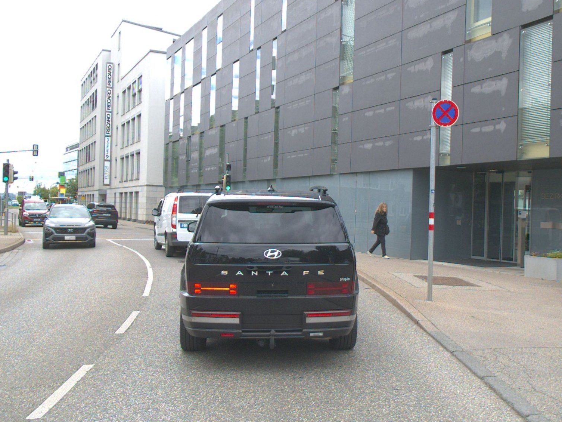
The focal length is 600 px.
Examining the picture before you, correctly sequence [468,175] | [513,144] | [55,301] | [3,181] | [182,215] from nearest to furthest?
1. [55,301]
2. [513,144]
3. [182,215]
4. [468,175]
5. [3,181]

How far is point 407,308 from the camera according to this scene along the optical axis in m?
8.92

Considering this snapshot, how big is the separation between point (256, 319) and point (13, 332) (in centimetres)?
373

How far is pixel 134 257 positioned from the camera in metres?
18.3

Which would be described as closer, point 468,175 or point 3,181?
point 468,175

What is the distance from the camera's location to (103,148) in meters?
79.7

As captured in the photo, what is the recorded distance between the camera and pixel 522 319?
8.18 metres

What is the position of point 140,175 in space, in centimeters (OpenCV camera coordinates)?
(-1294, -315, 5609)

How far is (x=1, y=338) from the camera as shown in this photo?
7.33m

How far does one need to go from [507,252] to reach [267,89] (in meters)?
14.2

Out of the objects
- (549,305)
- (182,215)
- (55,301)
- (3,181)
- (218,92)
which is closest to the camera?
(549,305)

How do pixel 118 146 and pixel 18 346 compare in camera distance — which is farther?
pixel 118 146

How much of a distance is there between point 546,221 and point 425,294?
30.9ft

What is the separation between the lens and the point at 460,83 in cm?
1690

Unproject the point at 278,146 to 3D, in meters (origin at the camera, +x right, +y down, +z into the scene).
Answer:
(-0.11, -2.88, 28.39)

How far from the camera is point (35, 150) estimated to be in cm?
5502

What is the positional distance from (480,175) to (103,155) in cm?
6701

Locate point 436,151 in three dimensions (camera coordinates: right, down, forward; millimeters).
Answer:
(4629, -1680, 17769)

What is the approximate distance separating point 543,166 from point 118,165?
56238mm

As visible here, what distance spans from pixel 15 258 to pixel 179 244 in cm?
531

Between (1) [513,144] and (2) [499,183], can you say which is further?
(2) [499,183]

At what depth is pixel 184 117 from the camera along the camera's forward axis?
4284 cm

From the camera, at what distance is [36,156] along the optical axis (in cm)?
5511
